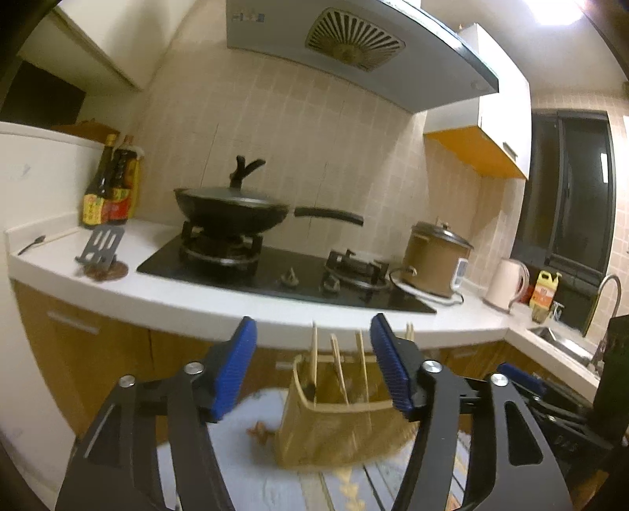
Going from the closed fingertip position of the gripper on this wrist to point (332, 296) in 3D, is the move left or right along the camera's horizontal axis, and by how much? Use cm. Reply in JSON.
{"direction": "right", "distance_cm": 4.1}

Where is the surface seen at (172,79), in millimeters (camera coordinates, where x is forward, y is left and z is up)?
(624, 555, 709)

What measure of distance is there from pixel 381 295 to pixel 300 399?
1.599 feet

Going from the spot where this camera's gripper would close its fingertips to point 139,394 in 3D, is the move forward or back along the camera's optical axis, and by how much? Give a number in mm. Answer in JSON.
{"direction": "back", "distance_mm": 76}

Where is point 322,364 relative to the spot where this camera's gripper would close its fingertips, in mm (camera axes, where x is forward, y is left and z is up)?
(114, -9, -77)

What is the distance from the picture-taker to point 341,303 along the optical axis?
0.51m

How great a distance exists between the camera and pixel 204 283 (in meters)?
0.41

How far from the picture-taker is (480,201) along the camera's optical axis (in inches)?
46.10

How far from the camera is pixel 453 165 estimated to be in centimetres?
108.9

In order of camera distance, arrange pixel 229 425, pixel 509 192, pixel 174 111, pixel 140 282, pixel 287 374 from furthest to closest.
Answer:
1. pixel 509 192
2. pixel 174 111
3. pixel 287 374
4. pixel 140 282
5. pixel 229 425

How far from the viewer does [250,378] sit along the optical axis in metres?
0.40

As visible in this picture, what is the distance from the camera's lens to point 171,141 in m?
0.71

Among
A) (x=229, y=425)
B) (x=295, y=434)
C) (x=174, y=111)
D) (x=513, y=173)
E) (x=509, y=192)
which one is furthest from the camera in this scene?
(x=509, y=192)

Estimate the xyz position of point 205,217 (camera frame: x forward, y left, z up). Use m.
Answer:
(0.506, 0.249, 0.097)

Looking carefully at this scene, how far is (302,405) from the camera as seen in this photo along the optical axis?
18.2 cm

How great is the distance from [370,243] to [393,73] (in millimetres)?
741

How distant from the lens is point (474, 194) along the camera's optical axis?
3.889ft

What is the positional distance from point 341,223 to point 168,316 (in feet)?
2.63

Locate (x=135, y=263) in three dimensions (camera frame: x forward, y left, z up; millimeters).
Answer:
(390, 360, -5)

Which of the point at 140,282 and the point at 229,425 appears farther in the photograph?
the point at 140,282

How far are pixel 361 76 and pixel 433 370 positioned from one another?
3.578 feet

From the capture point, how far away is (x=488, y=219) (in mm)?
1118

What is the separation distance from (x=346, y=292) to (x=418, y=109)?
92.4 centimetres

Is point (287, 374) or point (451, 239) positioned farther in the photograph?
point (451, 239)

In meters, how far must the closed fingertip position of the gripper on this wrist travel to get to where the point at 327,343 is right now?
0.30

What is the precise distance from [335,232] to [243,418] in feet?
2.71

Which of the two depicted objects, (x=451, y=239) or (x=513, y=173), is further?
(x=513, y=173)
